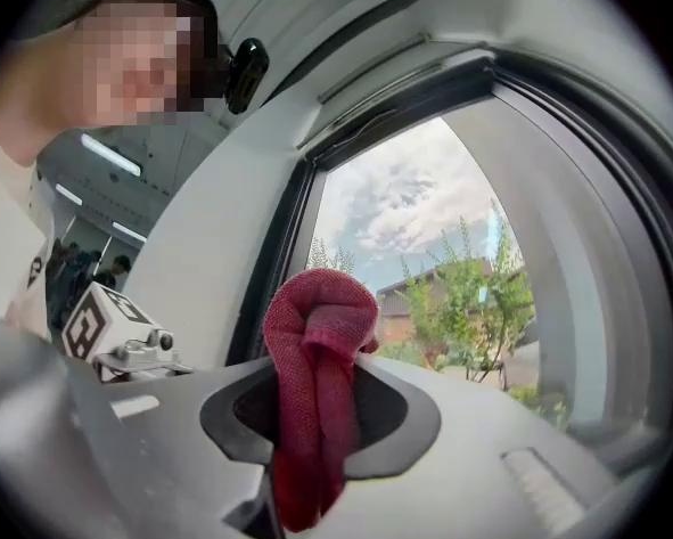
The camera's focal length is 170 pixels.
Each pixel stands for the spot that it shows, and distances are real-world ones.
- measured distance the point at column 259, row 160 to the point at column 297, row 187: 149 mm
- measured distance the point at column 385, row 377 to the point at column 248, row 285: 381 mm
- measured distance the point at column 416, row 117 to the point at column 218, row 340: 779 mm
- farther one between the point at column 297, row 187 and the point at column 180, row 252: the point at column 297, row 187
- z offset the point at column 416, row 117 from the point at column 385, row 377: 327 mm
